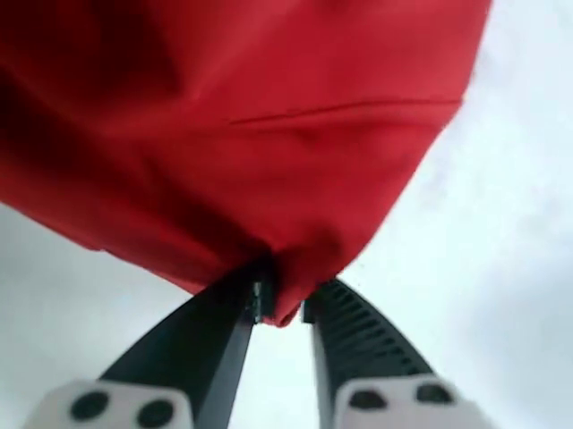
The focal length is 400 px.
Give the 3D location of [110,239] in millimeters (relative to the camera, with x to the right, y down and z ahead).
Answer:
(-54, 7, 117)

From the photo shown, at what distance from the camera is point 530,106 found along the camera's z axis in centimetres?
9.2

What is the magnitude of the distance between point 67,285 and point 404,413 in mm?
108

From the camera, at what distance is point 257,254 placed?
0.420 ft

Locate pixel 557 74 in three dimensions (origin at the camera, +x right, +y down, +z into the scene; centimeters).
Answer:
(5.7, -3.1, 8.9)

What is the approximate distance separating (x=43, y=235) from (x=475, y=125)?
0.399ft

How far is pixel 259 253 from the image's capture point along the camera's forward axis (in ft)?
0.42

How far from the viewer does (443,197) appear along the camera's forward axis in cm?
10.5

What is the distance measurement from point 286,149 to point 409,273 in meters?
0.05

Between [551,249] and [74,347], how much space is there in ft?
0.50

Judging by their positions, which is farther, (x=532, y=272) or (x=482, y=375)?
(x=482, y=375)

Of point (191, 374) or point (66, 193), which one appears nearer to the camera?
point (191, 374)

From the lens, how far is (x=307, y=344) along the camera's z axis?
13.3 cm

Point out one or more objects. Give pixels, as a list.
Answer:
- red shirt (224,134)

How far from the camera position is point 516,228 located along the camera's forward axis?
0.352 ft

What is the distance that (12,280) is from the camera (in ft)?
0.42

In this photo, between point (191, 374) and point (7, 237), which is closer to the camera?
point (191, 374)

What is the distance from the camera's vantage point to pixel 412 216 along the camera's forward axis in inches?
4.27
